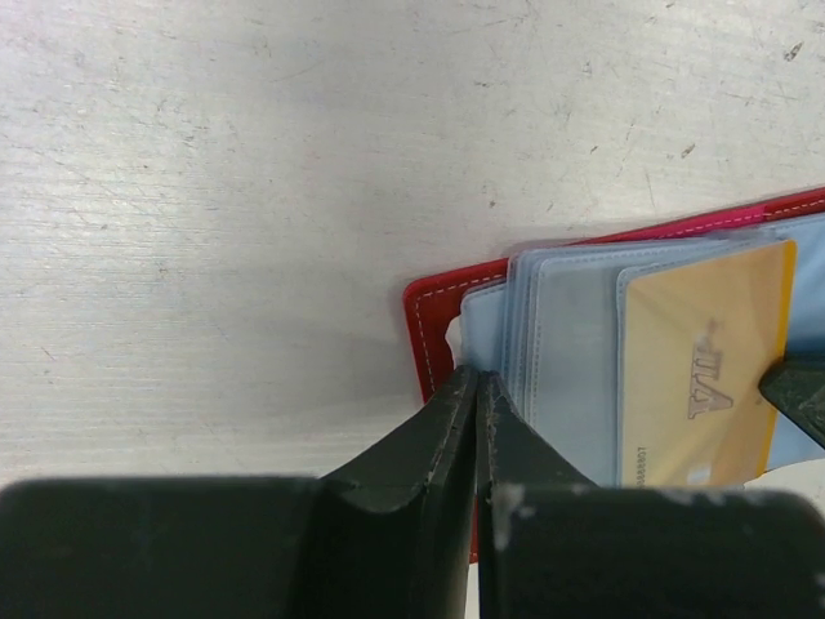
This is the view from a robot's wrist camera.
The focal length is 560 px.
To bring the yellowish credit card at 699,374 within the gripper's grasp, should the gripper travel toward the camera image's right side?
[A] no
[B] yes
[B]

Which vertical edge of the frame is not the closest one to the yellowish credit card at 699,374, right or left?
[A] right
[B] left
[B]

